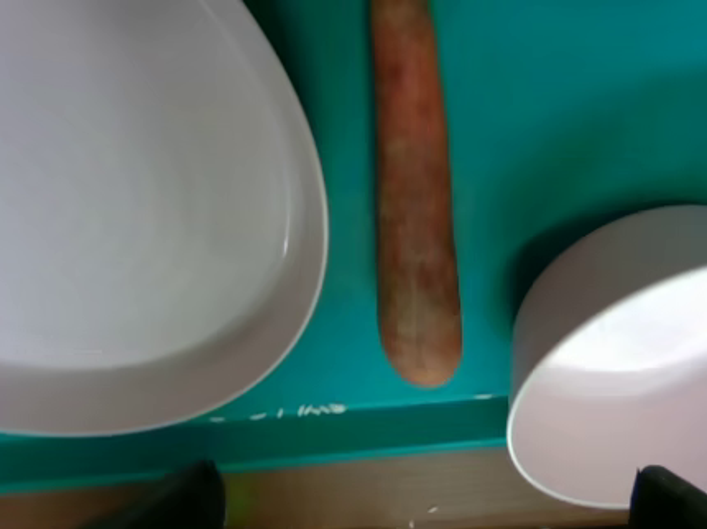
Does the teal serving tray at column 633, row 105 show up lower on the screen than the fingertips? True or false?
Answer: False
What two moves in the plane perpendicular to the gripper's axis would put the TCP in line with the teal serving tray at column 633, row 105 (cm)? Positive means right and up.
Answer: 5.9, 5.4
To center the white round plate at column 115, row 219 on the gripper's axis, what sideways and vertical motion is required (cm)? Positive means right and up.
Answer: -9.1, 2.4
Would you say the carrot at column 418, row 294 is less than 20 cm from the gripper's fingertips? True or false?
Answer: True
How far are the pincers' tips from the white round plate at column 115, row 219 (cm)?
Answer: 12.3
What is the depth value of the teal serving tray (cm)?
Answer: 15.1
